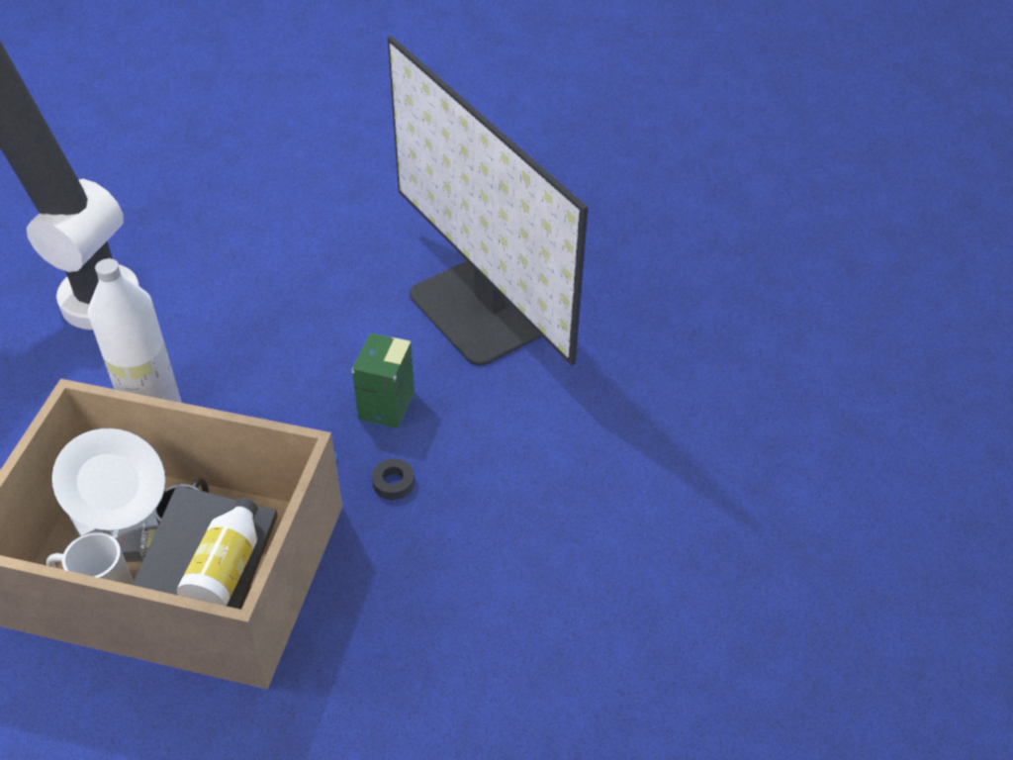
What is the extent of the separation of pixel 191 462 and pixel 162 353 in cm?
16.6

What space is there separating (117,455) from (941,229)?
58.21 inches

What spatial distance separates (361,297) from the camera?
2036mm

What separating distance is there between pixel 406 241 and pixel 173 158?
0.513m

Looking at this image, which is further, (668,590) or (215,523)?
(668,590)

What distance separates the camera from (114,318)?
5.414 feet

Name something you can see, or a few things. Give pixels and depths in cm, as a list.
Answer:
- bottle (222,555): 148.1 cm
- monitor (486,222): 184.6 cm

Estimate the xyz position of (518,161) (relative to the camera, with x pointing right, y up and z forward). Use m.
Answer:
(0.017, 0.307, 1.676)

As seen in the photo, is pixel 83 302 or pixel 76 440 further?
pixel 83 302

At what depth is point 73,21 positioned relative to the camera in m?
2.597

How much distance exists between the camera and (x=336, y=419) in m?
1.855

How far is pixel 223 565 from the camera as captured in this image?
1474 mm

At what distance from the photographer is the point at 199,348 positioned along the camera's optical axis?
195.1 centimetres

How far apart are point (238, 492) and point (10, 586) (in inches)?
13.93

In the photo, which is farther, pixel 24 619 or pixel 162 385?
pixel 162 385

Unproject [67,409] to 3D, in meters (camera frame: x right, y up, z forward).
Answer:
(-0.620, -0.041, 1.685)

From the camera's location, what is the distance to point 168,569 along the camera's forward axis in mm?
1538

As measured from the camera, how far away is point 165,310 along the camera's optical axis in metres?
2.010
